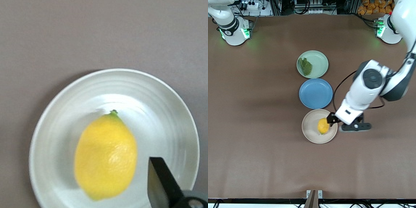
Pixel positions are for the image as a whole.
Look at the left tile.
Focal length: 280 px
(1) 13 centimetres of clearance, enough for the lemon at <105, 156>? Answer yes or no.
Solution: yes
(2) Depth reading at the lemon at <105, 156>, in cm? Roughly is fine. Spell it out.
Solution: twenty-seven centimetres
